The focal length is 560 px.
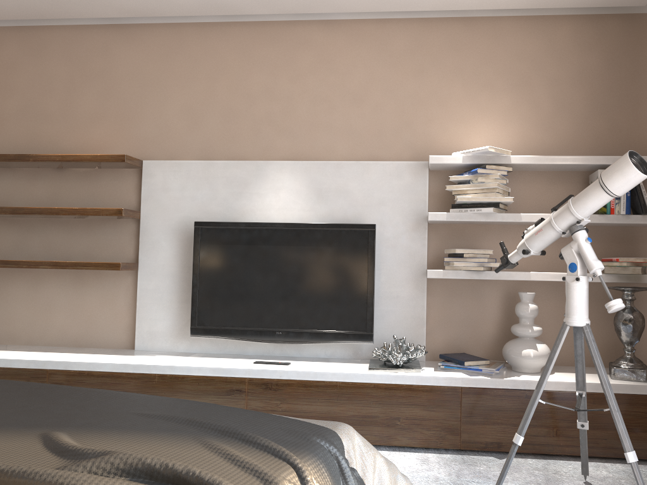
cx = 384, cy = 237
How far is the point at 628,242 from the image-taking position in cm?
327

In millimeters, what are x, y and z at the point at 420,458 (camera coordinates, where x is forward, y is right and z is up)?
(2763, 177, -1103)

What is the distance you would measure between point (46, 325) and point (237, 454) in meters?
3.21

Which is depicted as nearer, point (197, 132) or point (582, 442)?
point (582, 442)

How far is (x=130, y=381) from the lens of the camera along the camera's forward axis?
3.05 m

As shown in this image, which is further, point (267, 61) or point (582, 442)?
point (267, 61)

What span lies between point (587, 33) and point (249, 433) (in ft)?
10.3

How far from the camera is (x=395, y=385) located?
291 cm

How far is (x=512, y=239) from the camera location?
131 inches

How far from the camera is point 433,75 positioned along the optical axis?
3.43m

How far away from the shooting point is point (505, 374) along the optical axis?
9.79 feet

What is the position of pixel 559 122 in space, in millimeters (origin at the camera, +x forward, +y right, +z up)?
(3343, 1052, 691)

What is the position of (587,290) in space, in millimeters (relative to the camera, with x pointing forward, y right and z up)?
(2207, 805, -214)

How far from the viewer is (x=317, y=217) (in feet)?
11.2

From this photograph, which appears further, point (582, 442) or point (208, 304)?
point (208, 304)

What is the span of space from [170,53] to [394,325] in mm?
2265

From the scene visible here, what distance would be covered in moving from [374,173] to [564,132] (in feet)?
3.83

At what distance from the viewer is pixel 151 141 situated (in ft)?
11.8

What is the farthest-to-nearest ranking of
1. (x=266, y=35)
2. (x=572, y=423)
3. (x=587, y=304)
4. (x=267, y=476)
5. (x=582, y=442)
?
(x=266, y=35) > (x=572, y=423) > (x=582, y=442) > (x=587, y=304) > (x=267, y=476)

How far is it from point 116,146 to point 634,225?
3247 mm

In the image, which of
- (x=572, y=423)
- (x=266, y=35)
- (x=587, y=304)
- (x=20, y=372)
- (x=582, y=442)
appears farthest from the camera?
(x=266, y=35)

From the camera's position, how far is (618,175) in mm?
2048

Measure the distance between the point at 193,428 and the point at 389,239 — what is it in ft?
7.52
